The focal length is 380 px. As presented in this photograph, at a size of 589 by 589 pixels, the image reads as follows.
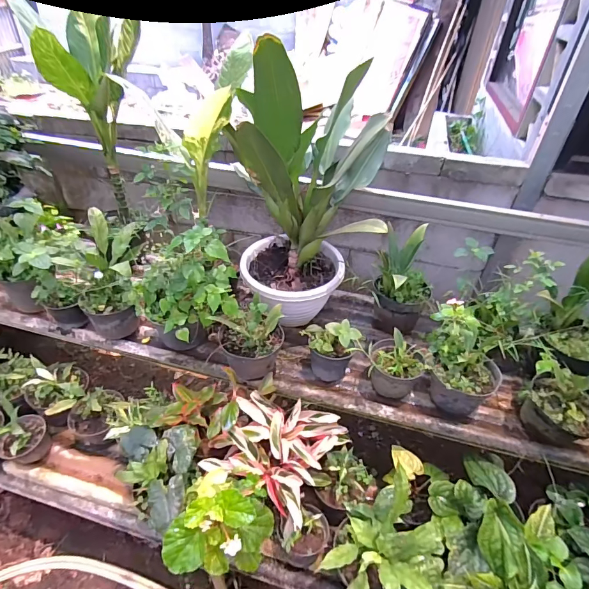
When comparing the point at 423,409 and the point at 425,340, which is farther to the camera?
the point at 425,340

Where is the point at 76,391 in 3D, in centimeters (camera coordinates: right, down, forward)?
(-66.0, 29.4, 115.0)

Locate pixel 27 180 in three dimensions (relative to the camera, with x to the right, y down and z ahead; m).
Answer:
(-1.303, -0.557, 1.851)

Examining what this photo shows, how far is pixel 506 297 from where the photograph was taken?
110.5cm

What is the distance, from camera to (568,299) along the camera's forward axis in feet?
3.570

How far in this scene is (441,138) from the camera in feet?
8.415

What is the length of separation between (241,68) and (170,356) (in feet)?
2.826

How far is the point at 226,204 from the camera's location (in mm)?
1799

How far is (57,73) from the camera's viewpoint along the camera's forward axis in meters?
1.074

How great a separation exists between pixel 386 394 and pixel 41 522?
143.0cm

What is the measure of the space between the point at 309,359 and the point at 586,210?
122.2cm

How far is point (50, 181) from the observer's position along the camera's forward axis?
1.912 m

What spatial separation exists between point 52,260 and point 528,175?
1.663m

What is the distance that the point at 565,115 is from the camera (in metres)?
1.297

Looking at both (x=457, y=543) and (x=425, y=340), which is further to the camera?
(x=425, y=340)

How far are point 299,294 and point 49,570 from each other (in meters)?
1.361

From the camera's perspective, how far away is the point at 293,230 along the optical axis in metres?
1.173

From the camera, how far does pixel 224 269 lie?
3.740ft

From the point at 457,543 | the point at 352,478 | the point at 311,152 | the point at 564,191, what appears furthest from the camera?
the point at 564,191

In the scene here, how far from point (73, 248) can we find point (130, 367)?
3.437 ft

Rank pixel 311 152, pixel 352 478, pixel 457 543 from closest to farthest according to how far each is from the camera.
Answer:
pixel 457 543 < pixel 352 478 < pixel 311 152

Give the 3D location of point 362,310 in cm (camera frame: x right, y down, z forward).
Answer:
(24.8, 5.7, 138.1)

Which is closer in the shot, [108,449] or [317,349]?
[317,349]
